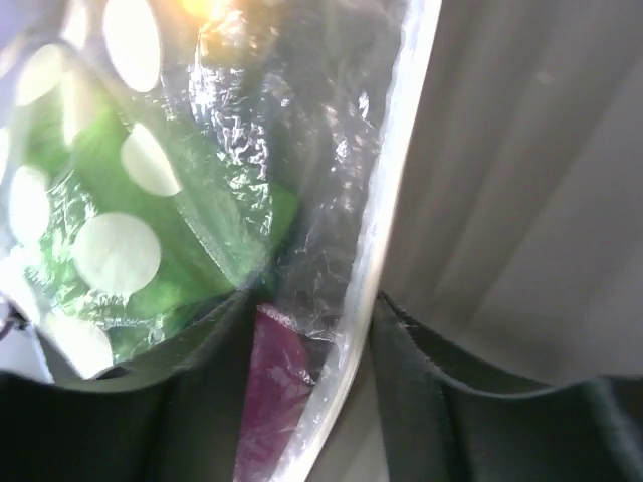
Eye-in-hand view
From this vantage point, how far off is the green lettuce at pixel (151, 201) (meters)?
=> It's 0.143 m away.
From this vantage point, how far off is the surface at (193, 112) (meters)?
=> I'd estimate 0.155 m.
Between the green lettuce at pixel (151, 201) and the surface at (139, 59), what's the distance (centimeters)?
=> About 6.8 cm apart.
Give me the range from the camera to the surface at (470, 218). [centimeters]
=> About 14.6 cm.
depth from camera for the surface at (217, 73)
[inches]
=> Roughly 6.1 in from the viewpoint.
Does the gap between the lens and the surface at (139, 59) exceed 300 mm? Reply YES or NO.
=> NO
